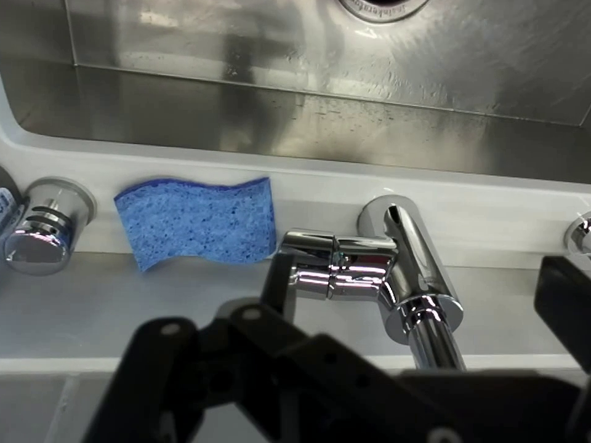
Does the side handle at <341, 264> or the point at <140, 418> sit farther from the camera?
The side handle at <341, 264>
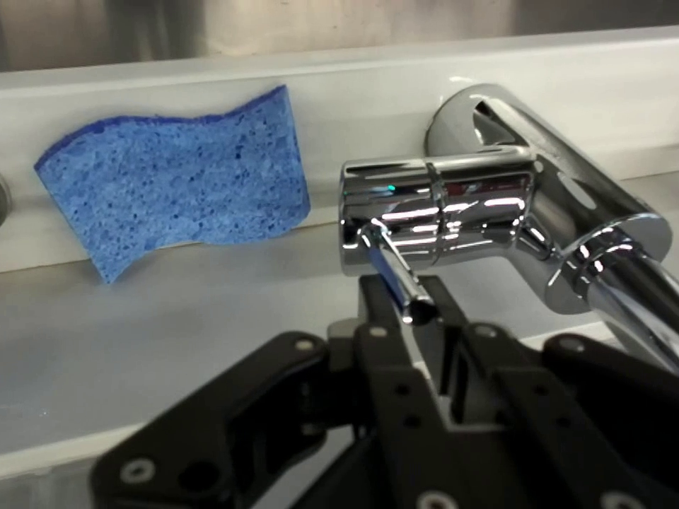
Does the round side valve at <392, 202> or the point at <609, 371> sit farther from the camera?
The round side valve at <392, 202>
